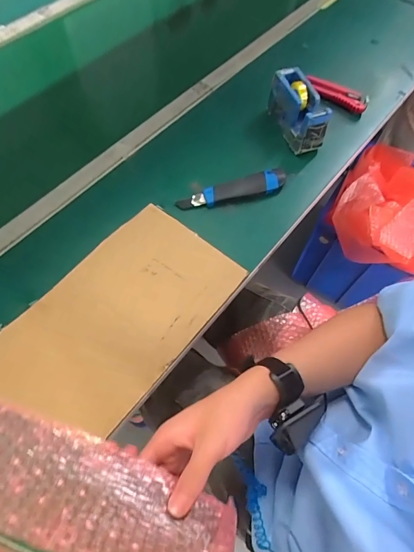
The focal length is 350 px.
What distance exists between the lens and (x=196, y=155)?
2.522ft

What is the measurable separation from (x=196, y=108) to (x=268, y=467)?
2.111 feet

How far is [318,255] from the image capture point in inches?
44.71

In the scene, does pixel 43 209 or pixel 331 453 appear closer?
pixel 331 453

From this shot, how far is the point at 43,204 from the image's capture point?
55.0 cm

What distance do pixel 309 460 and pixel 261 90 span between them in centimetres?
72.0

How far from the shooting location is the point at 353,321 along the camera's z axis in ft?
1.464

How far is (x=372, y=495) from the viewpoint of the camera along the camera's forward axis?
0.319m

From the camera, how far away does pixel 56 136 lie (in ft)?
5.878

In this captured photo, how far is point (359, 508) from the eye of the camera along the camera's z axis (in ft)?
0.963

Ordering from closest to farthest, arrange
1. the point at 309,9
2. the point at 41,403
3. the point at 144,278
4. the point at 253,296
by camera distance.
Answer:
the point at 41,403, the point at 144,278, the point at 253,296, the point at 309,9

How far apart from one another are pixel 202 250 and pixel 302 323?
0.683 feet

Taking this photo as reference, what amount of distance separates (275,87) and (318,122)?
0.344ft

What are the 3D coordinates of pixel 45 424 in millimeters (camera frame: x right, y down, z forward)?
(-144, 132, 313)

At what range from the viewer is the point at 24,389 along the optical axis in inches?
16.89

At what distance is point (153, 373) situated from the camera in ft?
1.445

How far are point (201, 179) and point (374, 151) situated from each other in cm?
53.9

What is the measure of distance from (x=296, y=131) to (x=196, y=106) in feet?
0.712

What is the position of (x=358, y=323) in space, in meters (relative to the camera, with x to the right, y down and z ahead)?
(0.190, 0.059, 0.440)

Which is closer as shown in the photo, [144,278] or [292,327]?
[144,278]

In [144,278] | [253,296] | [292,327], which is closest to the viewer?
[144,278]

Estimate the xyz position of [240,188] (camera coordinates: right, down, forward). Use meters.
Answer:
(0.055, -0.143, 0.574)

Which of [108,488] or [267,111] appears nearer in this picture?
[108,488]
